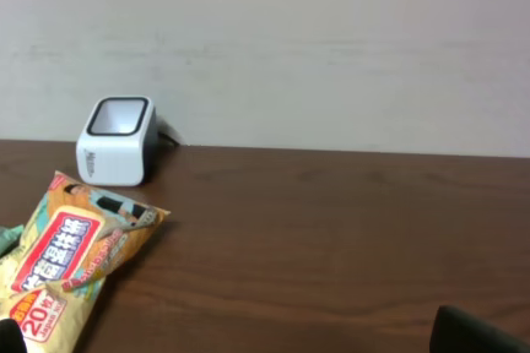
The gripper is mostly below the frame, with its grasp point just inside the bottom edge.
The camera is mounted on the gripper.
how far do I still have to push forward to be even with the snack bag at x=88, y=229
around 23.0 centimeters
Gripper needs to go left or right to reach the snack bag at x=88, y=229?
left
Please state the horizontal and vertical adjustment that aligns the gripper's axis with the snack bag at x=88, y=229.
11.4 centimeters to the left, 9.0 centimeters down
